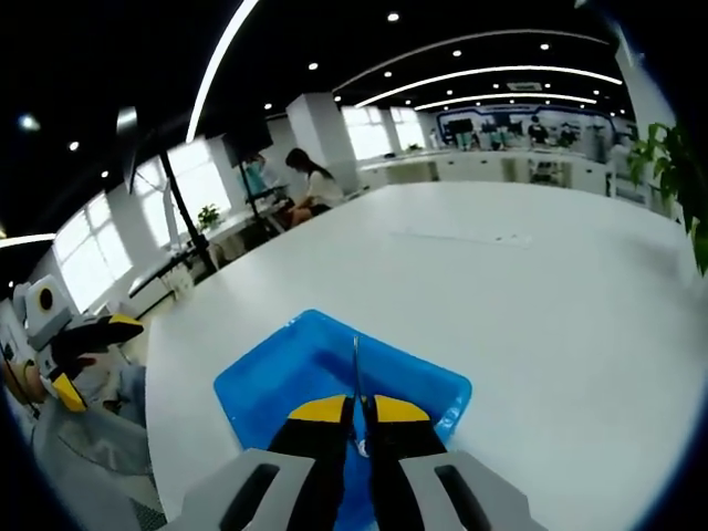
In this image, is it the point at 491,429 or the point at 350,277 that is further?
the point at 350,277

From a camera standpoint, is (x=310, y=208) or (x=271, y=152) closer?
(x=310, y=208)

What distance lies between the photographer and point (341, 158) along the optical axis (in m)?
3.77

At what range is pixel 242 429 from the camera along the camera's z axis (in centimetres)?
12.7

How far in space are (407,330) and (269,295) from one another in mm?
262

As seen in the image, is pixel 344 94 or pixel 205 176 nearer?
pixel 205 176

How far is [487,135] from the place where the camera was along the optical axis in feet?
12.73

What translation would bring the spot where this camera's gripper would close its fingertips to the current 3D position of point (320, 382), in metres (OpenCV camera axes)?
(-0.039, 0.031, 0.080)

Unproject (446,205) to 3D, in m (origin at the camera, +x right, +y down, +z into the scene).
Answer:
(0.247, -0.217, 0.588)

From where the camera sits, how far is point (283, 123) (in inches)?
150.49

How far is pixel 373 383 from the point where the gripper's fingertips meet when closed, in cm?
6.4

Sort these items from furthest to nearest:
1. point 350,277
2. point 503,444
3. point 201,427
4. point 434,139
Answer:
point 434,139 → point 350,277 → point 201,427 → point 503,444

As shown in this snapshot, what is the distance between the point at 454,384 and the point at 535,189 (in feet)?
2.61

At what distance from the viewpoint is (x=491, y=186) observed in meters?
0.69

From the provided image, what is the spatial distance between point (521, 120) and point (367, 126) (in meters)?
3.57

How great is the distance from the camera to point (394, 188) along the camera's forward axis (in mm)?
999

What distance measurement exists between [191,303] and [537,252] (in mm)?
737

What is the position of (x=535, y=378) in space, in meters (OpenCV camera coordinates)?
(0.149, 0.079, 0.140)

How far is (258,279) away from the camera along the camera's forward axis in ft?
1.58

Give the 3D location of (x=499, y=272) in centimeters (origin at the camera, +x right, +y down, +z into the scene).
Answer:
(19.3, -1.5, 27.4)

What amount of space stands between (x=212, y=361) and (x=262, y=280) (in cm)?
22.9

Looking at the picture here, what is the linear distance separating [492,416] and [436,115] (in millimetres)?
7192

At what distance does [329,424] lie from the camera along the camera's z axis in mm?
73

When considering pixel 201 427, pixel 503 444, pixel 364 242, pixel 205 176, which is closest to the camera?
pixel 503 444

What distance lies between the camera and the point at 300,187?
4381 millimetres

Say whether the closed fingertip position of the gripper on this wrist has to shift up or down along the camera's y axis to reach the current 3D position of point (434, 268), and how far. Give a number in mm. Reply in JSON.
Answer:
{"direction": "up", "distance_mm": 84}

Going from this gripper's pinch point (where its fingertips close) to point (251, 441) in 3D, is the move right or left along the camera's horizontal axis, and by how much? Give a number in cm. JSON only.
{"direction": "left", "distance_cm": 7.5}
